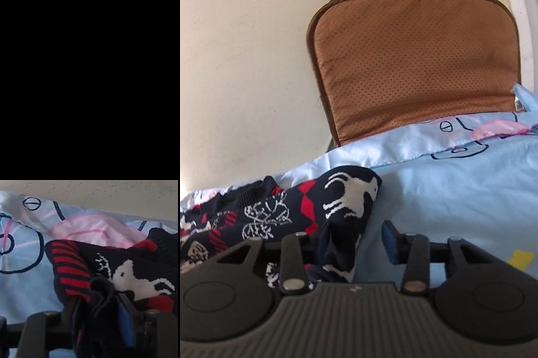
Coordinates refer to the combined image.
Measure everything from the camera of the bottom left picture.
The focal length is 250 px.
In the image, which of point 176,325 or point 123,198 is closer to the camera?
point 176,325

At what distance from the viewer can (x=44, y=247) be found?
21.5 centimetres

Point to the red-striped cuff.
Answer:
(70, 271)

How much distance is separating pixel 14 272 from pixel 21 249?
29 mm

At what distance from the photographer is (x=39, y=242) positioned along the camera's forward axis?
0.224 meters

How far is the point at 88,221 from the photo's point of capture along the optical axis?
10.59 inches

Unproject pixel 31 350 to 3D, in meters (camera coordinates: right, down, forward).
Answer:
(-0.018, 0.026, 0.074)

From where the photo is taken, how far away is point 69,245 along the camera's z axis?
0.196 metres

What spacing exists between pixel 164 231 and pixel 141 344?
0.608 ft

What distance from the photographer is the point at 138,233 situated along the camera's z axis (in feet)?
0.876

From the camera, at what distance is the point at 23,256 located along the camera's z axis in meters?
0.212

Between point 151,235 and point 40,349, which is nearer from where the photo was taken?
point 40,349

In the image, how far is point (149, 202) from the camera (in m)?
0.312

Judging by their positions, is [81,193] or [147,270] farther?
[81,193]

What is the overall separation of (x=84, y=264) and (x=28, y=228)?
3.41 inches

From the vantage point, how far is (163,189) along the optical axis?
30.0cm

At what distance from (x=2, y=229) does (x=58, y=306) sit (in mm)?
99

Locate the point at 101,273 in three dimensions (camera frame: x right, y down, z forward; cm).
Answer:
(0.9, 0.4, 18.4)
